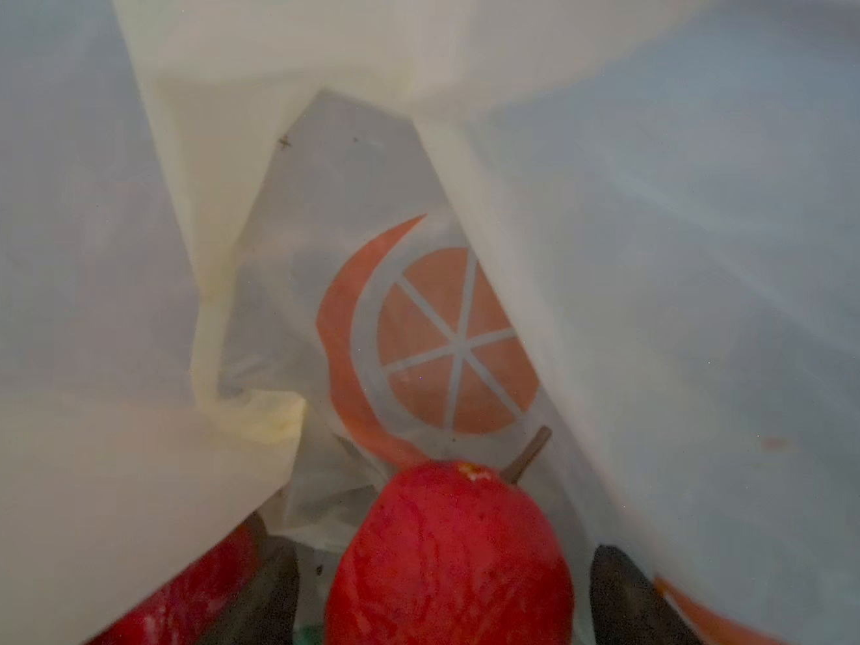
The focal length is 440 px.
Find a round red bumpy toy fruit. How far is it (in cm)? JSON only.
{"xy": [451, 601], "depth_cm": 8.0}
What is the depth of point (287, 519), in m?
0.126
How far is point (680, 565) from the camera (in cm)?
11.3
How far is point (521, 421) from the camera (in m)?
0.126
